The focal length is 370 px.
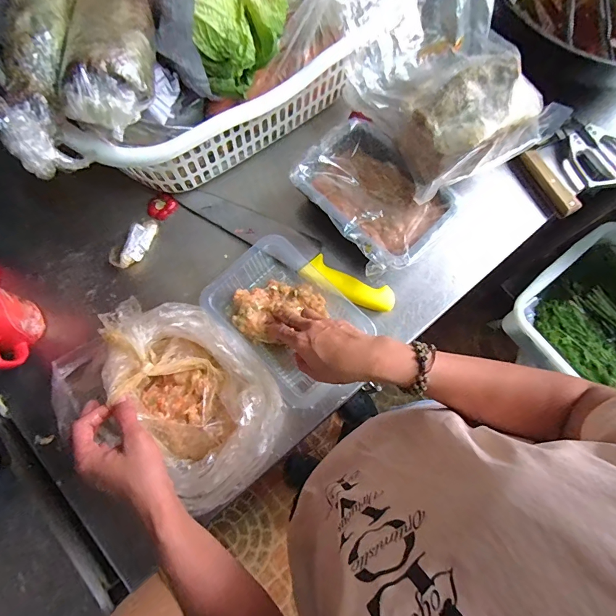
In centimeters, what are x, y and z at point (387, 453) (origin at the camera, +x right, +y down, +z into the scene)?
(7.7, 14.2, 34.8)

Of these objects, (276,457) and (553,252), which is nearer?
(276,457)

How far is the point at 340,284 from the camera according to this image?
49.4 centimetres

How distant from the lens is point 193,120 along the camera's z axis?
19.63 inches

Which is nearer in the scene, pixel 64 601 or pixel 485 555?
pixel 485 555

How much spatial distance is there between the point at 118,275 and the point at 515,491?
0.520m

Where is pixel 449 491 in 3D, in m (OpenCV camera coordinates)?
(0.092, 0.120, 0.234)

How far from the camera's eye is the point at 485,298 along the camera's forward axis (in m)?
1.277

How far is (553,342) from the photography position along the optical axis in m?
0.789

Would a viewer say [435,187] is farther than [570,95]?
No

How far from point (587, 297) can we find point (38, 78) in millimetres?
1010

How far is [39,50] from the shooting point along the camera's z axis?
358mm

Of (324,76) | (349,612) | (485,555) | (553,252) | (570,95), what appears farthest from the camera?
(553,252)

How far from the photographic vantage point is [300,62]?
48.1cm

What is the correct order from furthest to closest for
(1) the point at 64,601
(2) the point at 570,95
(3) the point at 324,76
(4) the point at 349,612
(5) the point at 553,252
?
(5) the point at 553,252, (2) the point at 570,95, (3) the point at 324,76, (1) the point at 64,601, (4) the point at 349,612

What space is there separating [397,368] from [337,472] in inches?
5.14

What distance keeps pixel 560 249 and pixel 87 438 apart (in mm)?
1282

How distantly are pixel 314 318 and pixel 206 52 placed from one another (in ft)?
1.026

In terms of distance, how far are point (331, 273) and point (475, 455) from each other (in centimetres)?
31.3

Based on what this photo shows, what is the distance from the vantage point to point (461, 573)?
7.18 inches

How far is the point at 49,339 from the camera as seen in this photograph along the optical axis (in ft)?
1.643

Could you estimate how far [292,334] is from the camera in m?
0.405

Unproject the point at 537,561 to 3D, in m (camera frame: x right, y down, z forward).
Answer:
(0.108, 0.120, 0.166)
